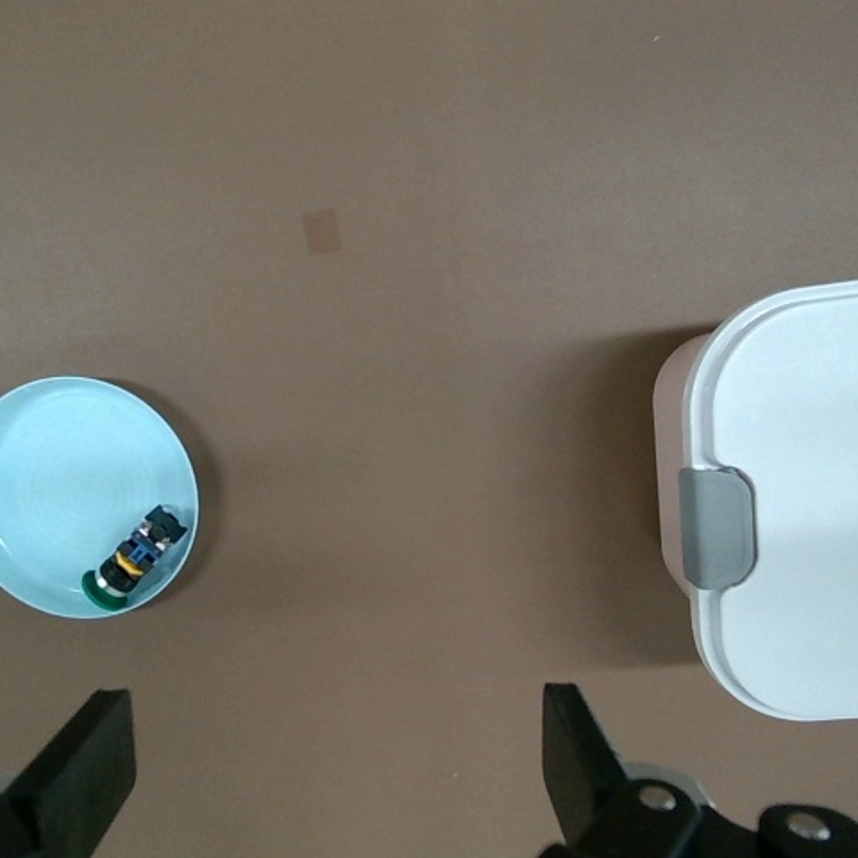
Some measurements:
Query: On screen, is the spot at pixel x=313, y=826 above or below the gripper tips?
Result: The spot at pixel x=313, y=826 appears below the gripper tips in the 2D image.
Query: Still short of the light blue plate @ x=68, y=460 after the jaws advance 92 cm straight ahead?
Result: No
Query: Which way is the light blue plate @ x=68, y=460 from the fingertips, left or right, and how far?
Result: It's 23.5 cm to the left.
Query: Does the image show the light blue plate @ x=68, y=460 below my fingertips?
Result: No.
